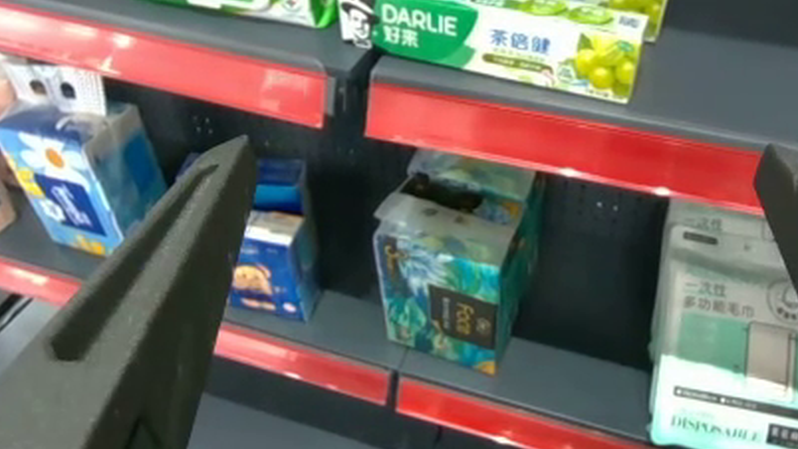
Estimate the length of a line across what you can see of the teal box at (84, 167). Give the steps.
Real size ≈ 15.2 cm
Endpoints: (30, 198), (144, 134)
Size in the image = √((144 - 30)² + (198 - 134)²) = 131 px
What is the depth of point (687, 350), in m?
0.666
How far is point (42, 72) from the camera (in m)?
0.702
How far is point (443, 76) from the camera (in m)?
0.454
